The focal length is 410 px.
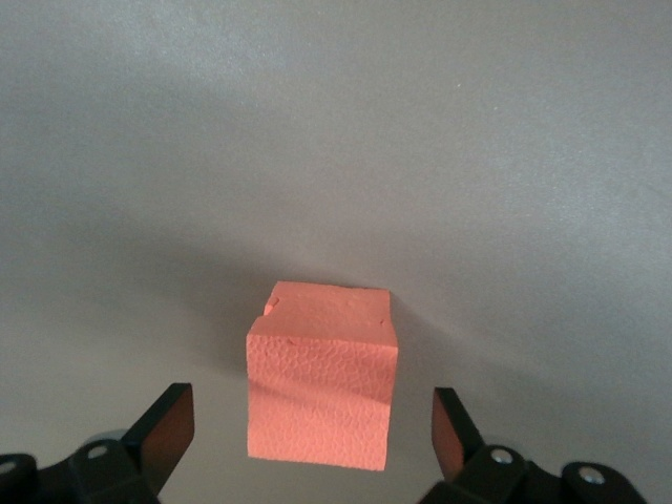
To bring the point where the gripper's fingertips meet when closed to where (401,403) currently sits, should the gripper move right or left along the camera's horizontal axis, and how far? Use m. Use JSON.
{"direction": "right", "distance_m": 0.045}

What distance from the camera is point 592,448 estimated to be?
22.6cm

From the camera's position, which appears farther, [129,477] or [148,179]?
[148,179]

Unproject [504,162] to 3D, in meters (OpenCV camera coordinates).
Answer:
(0.078, -0.045, 0.192)

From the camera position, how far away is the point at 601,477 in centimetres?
9.4

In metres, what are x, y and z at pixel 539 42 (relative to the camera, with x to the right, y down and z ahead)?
(0.089, -0.095, 0.179)

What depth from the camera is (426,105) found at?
189 millimetres

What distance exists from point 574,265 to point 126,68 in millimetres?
240

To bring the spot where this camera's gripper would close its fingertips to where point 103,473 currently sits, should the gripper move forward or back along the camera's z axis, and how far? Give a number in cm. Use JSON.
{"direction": "back", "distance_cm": 6.9}

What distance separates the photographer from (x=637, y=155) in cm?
18.7

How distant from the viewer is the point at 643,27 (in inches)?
6.88

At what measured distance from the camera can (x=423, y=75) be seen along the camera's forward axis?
18.5 centimetres

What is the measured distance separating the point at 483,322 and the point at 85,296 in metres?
0.22

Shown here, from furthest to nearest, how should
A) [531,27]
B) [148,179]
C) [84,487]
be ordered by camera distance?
1. [148,179]
2. [531,27]
3. [84,487]

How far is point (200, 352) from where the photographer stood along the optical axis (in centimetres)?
22.9

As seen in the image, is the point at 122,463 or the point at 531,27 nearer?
the point at 122,463

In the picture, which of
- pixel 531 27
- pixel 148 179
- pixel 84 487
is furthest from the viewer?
pixel 148 179

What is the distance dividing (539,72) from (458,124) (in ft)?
0.14

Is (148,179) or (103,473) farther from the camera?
(148,179)

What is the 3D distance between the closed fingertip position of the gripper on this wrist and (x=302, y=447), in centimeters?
1.8

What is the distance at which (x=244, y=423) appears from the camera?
0.24 metres

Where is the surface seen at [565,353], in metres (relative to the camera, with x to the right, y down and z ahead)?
(0.119, 0.051, 0.213)

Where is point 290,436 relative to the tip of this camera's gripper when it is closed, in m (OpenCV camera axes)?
(-0.010, 0.011, 0.001)

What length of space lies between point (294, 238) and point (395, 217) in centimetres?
5.2

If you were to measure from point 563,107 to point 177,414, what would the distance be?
0.669 feet

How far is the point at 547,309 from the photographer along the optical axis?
208mm
